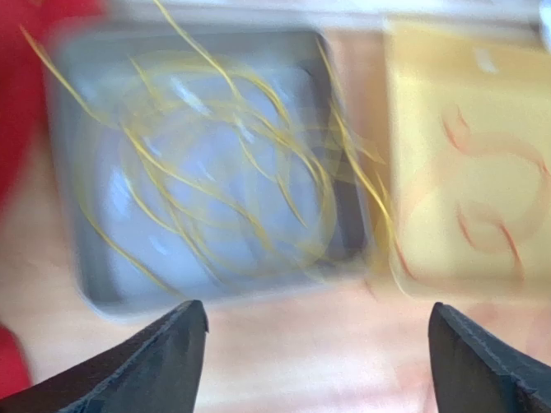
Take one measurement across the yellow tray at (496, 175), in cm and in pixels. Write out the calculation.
Real size ≈ 19.7 cm
Opposite edges: (496, 295), (509, 46)
Size in the image = √((509 - 496)² + (295 - 46)²) = 249 px
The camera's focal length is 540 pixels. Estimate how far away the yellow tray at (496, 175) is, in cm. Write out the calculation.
Depth = focal length · real size / size in the image = 540 · 19.7 / 249 = 42.7 cm
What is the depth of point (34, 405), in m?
0.078
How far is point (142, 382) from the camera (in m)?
0.096
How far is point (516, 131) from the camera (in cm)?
46.7
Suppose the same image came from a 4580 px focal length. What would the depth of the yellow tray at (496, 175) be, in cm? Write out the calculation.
Depth = focal length · real size / size in the image = 4580 · 19.7 / 249 = 362.4 cm
